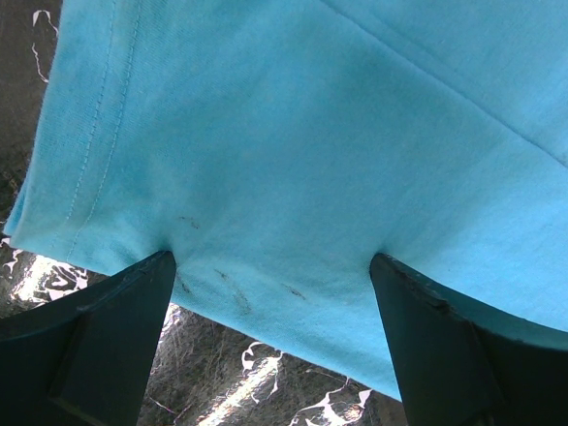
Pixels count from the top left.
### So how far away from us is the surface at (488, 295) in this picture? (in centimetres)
It's about 15.3 centimetres away.

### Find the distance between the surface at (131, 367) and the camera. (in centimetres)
The camera is 10.9 centimetres from the surface at (131, 367).

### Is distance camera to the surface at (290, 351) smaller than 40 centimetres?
Yes

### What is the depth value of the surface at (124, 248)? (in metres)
Somewhere near 0.144 metres.

